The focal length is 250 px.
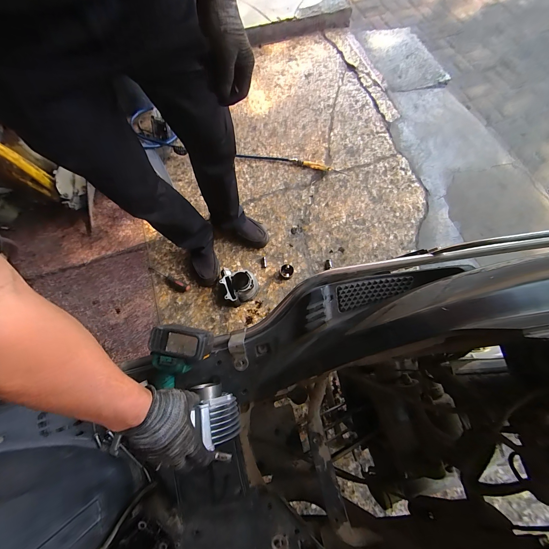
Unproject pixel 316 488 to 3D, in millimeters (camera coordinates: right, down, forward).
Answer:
(89, 456, 526)

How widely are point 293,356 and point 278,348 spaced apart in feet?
0.119

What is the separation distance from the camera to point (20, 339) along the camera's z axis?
8.77 inches

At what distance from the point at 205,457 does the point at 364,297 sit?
1.245 ft

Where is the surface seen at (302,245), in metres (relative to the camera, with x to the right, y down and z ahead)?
(0.111, -0.117, 0.985)

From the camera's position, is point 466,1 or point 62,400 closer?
point 62,400

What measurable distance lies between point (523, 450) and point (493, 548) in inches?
7.92

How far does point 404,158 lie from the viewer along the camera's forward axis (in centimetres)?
110.5

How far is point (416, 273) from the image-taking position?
466mm

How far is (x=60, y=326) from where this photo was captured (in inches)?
10.06

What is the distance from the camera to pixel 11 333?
21.8 centimetres

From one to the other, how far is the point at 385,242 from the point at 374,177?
1.041 ft

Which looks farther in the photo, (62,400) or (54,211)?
(54,211)

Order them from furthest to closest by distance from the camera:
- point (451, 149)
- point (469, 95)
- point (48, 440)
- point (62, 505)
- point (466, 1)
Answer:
point (466, 1) > point (469, 95) > point (451, 149) > point (48, 440) > point (62, 505)

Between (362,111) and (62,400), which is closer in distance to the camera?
(62,400)

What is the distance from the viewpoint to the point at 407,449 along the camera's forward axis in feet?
1.597

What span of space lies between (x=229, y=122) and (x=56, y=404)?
0.622 m

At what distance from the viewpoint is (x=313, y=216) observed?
1.021 metres

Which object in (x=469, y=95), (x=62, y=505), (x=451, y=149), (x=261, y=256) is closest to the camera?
(x=62, y=505)

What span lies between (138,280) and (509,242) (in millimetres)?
1043

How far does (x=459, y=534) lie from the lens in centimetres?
39.3

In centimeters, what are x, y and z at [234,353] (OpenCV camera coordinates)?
(-8.3, 16.7, 52.1)

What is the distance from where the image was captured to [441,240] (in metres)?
0.986
